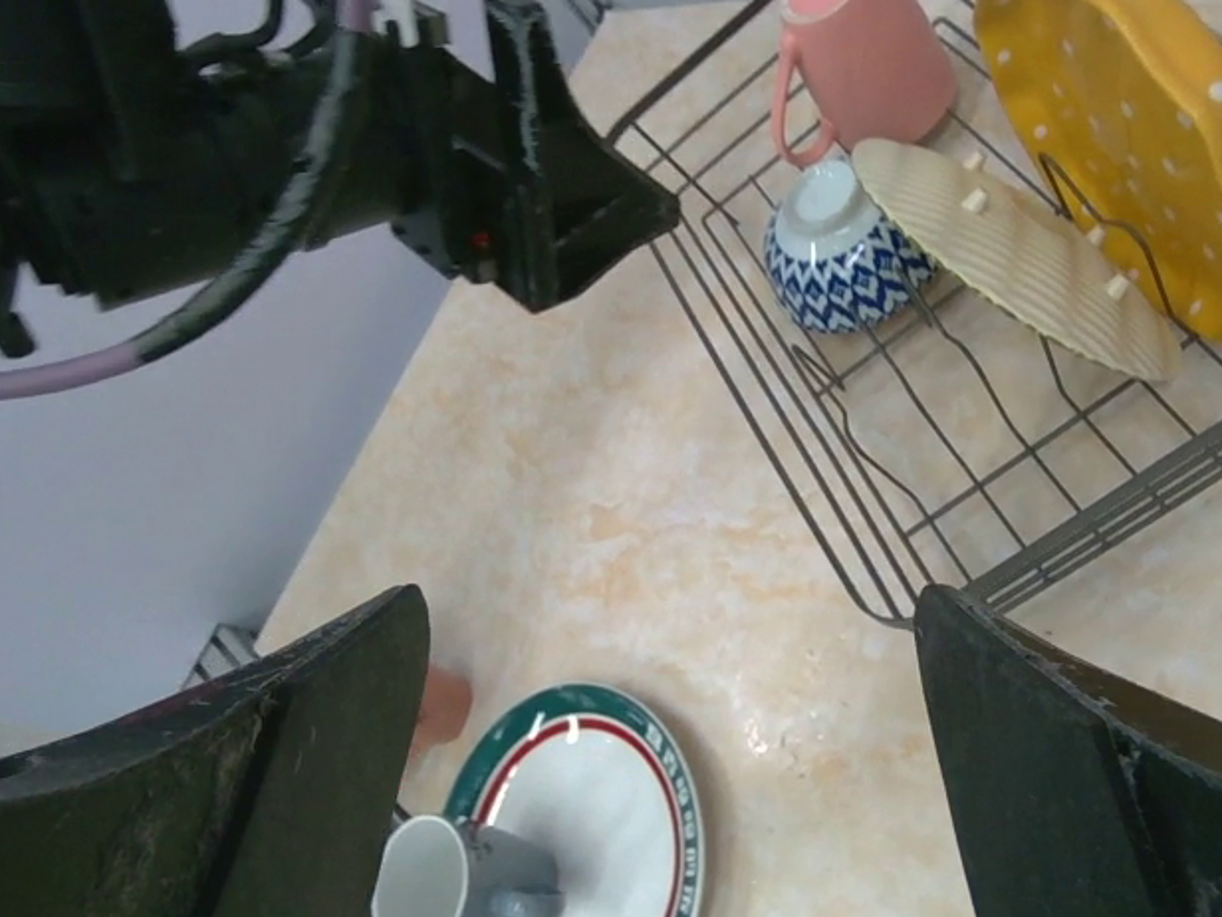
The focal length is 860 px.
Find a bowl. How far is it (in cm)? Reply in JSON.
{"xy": [844, 262], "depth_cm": 48.2}
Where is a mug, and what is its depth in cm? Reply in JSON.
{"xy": [865, 54], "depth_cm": 48.9}
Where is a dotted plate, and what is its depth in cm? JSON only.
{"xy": [1129, 98], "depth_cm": 32.2}
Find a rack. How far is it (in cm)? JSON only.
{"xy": [977, 457], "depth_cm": 46.6}
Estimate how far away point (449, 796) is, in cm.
57.9
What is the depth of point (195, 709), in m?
0.09
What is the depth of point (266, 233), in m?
0.24
